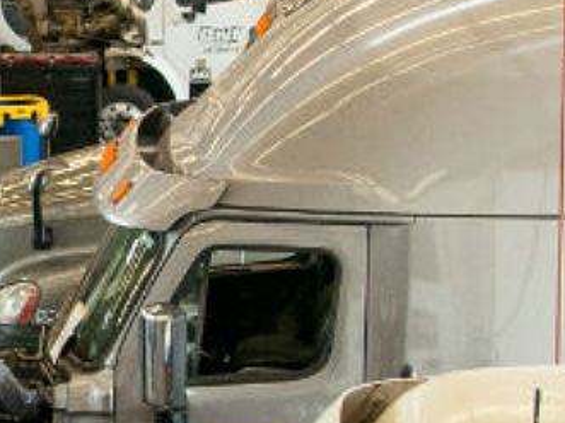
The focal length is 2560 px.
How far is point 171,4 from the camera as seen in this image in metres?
17.9

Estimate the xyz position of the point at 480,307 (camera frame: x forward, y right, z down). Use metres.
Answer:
(7.25, 0.53, 0.27)

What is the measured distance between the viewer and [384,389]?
16.5 feet

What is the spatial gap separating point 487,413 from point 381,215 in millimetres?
2600

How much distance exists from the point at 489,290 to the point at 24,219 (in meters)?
5.15

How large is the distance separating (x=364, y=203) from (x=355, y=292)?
27cm

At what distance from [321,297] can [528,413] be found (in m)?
3.02

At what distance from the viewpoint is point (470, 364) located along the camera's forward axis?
24.1 feet

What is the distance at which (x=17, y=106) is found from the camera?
1592 cm

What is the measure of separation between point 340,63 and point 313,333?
100 cm

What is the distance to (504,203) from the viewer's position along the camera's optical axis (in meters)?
7.13

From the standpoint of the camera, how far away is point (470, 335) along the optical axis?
23.9 feet

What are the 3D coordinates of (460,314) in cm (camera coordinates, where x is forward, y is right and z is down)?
(725, 48, 28)

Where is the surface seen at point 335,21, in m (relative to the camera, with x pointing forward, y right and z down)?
(7.76, 0.15, -0.57)

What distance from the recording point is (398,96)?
716 cm

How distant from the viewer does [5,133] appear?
15.9 metres

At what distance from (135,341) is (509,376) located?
2.81 meters

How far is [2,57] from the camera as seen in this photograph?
1709 centimetres
